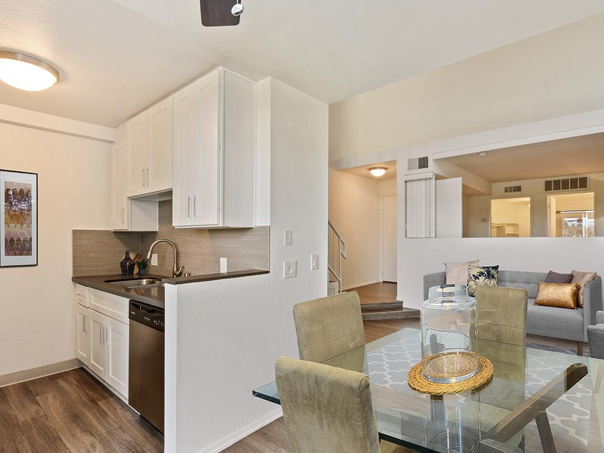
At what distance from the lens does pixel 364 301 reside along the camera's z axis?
6.26 metres

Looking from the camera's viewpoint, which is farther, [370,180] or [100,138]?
[370,180]

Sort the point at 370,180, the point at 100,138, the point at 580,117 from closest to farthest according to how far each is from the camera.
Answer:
the point at 100,138
the point at 580,117
the point at 370,180

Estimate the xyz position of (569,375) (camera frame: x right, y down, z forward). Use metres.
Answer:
(1.22, 0.68, 1.61)

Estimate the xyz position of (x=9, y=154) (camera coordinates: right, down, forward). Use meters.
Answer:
(-2.67, -0.66, 3.31)

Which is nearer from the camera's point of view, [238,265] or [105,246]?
[238,265]

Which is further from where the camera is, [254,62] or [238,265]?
[238,265]

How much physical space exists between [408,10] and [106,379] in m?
3.39

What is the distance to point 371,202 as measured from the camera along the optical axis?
28.5 feet

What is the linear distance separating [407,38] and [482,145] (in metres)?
4.17

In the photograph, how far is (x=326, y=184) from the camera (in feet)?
10.4

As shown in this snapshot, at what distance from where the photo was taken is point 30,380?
332 cm

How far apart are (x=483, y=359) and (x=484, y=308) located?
650mm

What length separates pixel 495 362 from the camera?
1727mm

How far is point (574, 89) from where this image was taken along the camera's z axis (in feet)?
17.1

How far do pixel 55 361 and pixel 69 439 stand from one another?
144 centimetres

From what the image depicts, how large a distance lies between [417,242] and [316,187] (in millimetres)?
3957

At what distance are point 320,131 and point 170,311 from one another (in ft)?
6.27

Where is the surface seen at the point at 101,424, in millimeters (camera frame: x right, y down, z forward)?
(-1418, 1401, 2547)

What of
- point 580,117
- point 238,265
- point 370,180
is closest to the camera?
point 238,265

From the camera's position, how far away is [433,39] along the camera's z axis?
211 centimetres

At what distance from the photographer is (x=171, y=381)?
2067mm

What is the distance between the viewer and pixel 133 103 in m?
3.18
